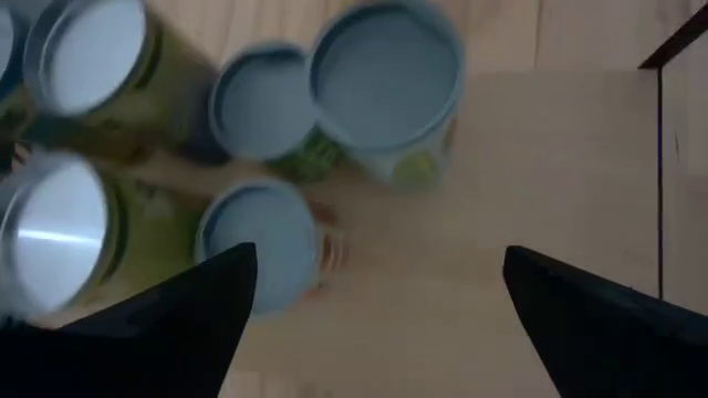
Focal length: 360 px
Input: What's the remaining forward stroke to the cans at <382, 88>?
Output: ~5.7 cm
Input: Is the gripper pointing at the cans at <382, 88> tightly enough, meaning within 3 cm? True or false?
Output: false
